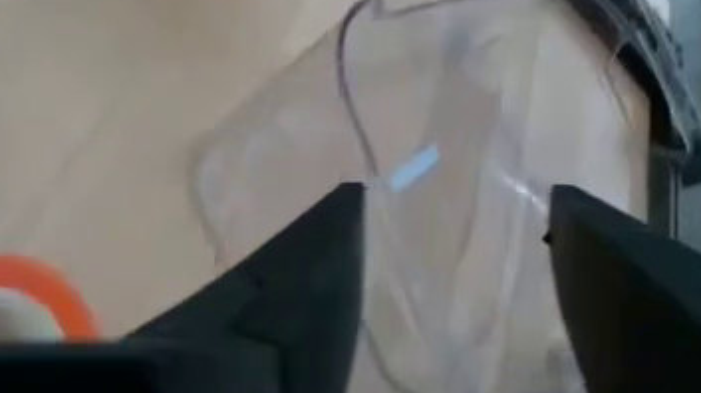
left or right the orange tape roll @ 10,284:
left
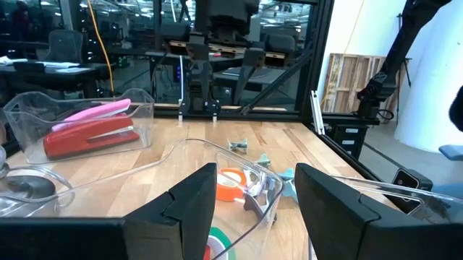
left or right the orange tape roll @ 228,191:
left
